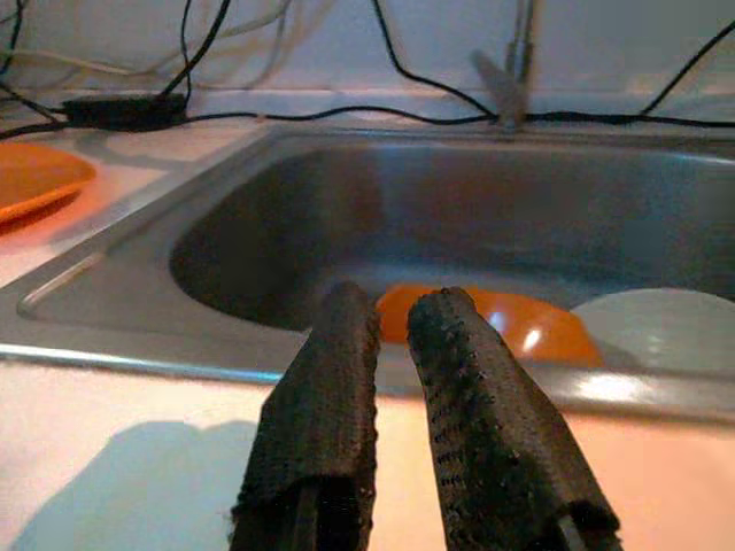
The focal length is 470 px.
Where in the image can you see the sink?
(484,217)

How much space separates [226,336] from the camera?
18.3 cm

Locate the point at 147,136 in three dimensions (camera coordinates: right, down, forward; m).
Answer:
(-0.255, -0.156, 0.533)

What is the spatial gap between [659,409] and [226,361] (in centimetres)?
14.7

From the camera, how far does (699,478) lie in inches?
4.98

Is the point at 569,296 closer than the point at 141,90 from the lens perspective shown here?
Yes

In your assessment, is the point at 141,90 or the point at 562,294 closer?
the point at 562,294

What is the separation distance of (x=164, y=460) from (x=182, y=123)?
0.536 m

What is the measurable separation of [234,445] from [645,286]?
1.620 feet

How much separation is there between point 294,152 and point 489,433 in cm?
44.3

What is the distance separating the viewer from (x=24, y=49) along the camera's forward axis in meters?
0.605

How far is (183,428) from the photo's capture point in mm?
145

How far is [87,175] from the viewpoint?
35.6 cm

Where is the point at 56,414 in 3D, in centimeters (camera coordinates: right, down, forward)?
(-10.2, 4.8, 15.0)

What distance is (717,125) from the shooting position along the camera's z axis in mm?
510

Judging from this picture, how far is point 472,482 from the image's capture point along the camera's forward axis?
0.218 ft

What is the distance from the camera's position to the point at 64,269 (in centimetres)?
23.6

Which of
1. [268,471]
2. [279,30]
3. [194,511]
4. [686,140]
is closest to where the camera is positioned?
[268,471]

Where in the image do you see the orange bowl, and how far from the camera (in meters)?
(505, 321), 0.399 meters
